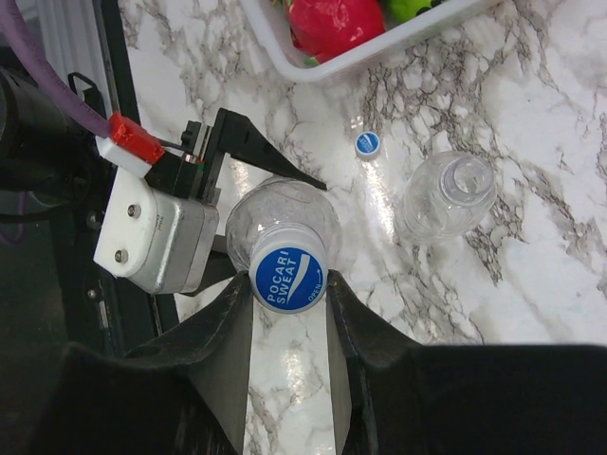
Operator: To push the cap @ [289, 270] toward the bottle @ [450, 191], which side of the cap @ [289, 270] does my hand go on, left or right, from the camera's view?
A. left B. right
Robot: A
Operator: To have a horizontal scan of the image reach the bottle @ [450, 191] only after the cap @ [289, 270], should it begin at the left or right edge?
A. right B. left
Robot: B
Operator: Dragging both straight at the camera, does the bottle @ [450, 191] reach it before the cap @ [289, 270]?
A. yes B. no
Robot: B
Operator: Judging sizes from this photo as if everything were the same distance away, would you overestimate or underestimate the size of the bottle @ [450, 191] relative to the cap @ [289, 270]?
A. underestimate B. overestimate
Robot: A
